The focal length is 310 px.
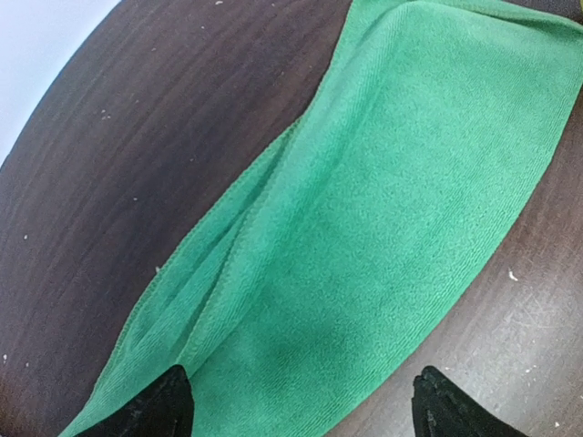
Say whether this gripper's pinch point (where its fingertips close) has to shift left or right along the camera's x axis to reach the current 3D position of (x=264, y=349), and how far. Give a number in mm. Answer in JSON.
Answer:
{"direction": "left", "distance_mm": 18}

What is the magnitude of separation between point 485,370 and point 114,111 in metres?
0.315

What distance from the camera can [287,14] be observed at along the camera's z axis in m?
0.193

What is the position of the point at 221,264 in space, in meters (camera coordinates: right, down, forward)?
(-0.040, 0.019, 0.153)

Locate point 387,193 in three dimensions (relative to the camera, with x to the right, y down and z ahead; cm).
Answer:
(4.5, -1.7, 15.1)

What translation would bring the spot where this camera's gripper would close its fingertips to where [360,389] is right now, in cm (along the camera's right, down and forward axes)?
(2.8, 2.5, 3.9)

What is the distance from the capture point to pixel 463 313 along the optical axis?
0.455 ft

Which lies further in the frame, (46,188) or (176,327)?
(46,188)

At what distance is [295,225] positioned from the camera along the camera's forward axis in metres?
0.151

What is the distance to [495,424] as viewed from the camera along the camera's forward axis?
0.174 ft

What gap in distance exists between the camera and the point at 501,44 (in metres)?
0.145

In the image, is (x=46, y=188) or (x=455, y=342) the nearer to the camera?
(x=455, y=342)

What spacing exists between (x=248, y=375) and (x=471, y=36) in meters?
0.240

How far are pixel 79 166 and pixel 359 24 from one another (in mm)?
244

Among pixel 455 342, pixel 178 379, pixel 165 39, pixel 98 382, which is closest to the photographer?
pixel 178 379

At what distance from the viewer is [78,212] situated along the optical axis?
20.0cm

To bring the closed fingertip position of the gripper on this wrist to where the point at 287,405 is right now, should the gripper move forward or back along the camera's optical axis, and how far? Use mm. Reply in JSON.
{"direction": "forward", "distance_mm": 41}

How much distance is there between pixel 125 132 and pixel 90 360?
17.5cm

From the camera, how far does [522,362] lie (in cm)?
12.6

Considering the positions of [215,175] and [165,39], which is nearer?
[215,175]

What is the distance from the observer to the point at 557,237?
0.133 meters

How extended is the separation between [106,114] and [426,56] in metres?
0.247

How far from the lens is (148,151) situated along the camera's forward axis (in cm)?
19.3

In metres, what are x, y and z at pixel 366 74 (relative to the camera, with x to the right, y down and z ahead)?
(0.037, -0.084, 0.151)

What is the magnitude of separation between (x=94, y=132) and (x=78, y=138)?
0.022 m

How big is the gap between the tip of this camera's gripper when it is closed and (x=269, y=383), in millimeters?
54

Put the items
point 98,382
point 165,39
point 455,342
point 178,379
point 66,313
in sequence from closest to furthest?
point 178,379, point 455,342, point 98,382, point 66,313, point 165,39
